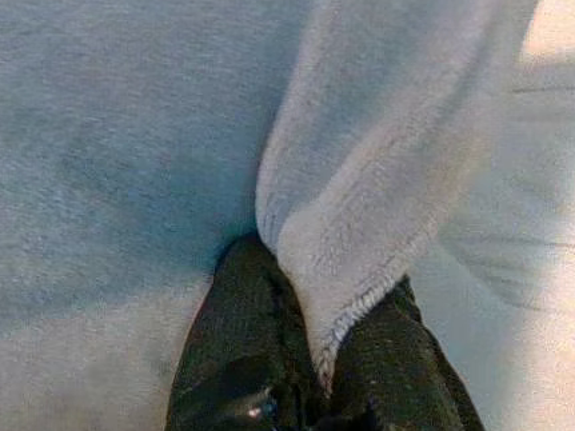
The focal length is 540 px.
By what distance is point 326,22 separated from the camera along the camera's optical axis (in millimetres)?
81

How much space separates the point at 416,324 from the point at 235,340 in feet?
0.075

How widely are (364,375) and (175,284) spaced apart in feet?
0.127

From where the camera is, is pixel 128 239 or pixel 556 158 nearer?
pixel 128 239

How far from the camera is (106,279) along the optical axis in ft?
0.282

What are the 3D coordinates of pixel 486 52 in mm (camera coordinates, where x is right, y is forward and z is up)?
(28, 79, 23)

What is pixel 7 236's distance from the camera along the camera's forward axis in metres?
0.080

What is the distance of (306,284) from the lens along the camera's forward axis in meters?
0.075

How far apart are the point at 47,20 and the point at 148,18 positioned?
15mm

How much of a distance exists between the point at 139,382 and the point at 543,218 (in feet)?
0.723

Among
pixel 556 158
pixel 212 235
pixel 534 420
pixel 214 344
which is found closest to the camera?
pixel 214 344

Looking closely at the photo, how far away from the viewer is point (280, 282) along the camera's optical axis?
0.076m

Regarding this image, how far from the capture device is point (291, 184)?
8.3 centimetres

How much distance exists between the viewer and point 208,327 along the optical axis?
0.071m

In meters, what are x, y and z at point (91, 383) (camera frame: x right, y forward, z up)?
(-0.031, 0.083, -0.026)

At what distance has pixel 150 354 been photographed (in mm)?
87

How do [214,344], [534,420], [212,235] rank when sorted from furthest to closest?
[534,420] → [212,235] → [214,344]

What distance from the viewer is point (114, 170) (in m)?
0.084

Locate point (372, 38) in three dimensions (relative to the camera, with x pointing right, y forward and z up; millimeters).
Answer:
(12, 80, 26)

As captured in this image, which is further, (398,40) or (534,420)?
(534,420)

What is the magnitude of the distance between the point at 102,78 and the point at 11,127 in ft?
0.051

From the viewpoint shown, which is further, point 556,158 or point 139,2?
point 556,158

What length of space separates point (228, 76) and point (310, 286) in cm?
3.4
